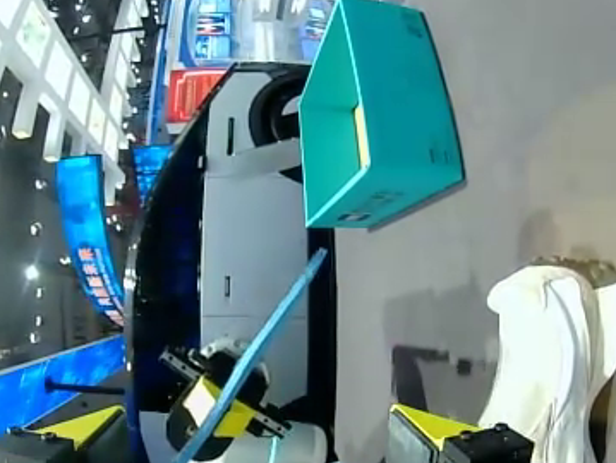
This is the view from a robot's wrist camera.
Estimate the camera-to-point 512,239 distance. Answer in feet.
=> 1.2 feet
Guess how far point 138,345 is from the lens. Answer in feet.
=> 8.0 feet
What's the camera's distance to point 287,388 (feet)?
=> 8.4 feet
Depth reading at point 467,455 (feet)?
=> 0.2 feet
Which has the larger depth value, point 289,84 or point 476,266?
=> Point 289,84
